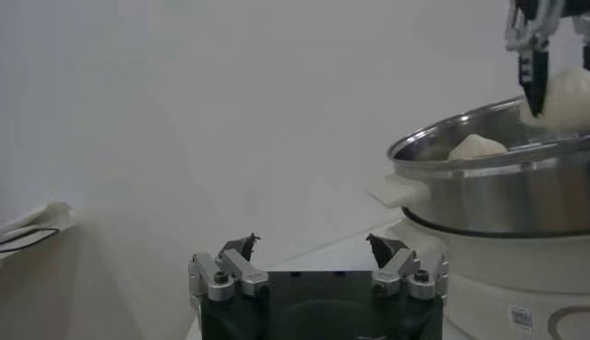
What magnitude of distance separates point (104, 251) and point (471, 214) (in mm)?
747

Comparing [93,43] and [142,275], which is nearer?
[93,43]

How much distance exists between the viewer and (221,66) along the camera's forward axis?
0.630 meters

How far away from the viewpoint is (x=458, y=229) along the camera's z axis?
11.38 inches

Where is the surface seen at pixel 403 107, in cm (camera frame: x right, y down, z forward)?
(23.7, -14.1, 67.2)

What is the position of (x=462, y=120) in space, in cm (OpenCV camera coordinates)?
(24.8, -7.6, 45.1)

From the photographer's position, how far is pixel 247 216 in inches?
27.40

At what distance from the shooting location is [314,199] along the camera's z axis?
698mm

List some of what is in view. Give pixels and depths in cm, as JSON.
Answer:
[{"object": "baozi", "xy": [476, 148], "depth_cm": 39.7}, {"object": "steamer wall", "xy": [498, 190], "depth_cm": 25.0}]

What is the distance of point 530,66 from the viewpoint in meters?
0.255

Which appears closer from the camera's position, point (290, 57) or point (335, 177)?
point (290, 57)

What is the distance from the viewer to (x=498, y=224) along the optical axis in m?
0.259

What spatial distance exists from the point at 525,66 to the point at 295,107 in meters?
0.447

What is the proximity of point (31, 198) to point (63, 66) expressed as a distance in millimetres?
295

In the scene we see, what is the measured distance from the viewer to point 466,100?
2.221 feet

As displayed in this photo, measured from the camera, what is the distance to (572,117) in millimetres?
252

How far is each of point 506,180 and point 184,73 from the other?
0.593 metres
